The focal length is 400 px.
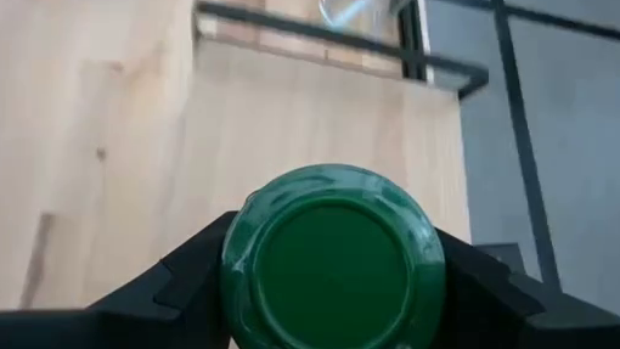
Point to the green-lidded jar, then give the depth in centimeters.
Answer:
[331, 269], 7.6 centimeters

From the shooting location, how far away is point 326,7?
0.486 metres

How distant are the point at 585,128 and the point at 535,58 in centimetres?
37.6

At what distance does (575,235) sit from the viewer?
1.582 metres

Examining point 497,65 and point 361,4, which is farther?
point 497,65

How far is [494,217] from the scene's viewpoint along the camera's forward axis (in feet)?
4.984

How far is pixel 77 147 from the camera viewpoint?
0.353m

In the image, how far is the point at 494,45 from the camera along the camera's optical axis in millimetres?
1816

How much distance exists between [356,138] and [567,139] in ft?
5.959

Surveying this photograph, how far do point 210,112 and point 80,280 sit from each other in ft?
0.654

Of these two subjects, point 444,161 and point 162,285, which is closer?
point 162,285

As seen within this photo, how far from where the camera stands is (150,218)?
13.92 inches

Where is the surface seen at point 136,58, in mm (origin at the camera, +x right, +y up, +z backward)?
(-182, 121, -397)

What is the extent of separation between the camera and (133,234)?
0.345 m

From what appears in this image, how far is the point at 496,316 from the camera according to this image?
0.067 metres

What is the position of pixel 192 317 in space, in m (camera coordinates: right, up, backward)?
(-0.019, -0.023, -0.061)

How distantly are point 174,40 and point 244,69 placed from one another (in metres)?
0.201

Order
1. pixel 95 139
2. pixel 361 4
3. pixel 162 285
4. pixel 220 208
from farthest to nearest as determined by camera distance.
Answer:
pixel 361 4 > pixel 95 139 > pixel 220 208 > pixel 162 285
